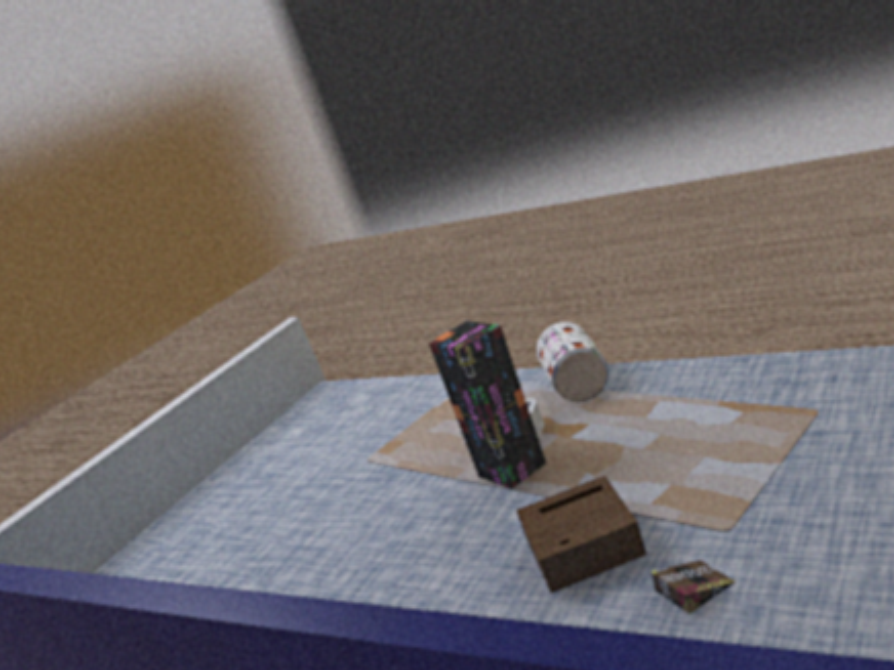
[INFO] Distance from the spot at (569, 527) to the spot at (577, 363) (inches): 12.7
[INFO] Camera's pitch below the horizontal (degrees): 20
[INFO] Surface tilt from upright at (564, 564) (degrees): 1
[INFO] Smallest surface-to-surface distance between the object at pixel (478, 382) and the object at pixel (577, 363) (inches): 4.0
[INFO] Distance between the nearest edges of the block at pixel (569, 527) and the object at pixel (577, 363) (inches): 9.6
